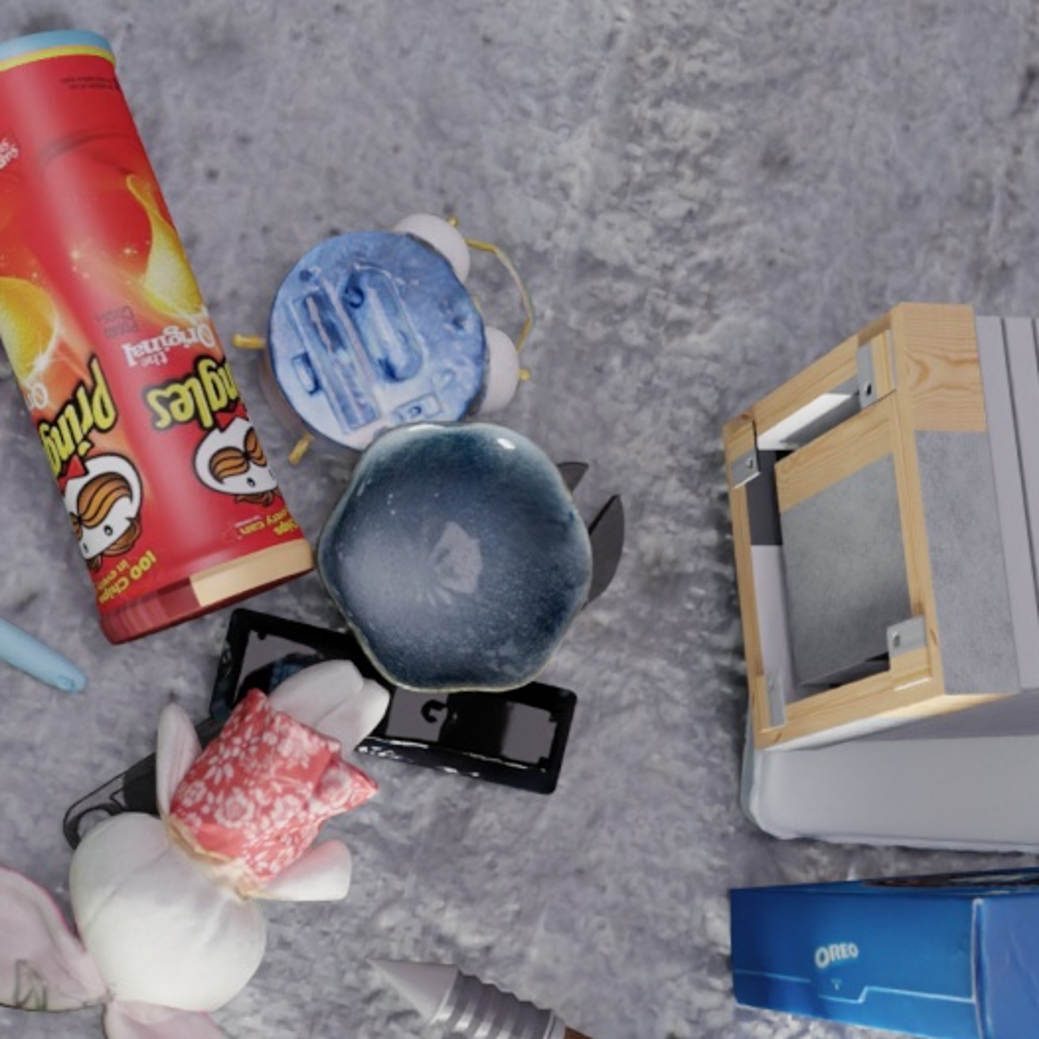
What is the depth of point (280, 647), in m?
0.737
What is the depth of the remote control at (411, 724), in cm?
73.1
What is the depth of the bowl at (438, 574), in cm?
71.5
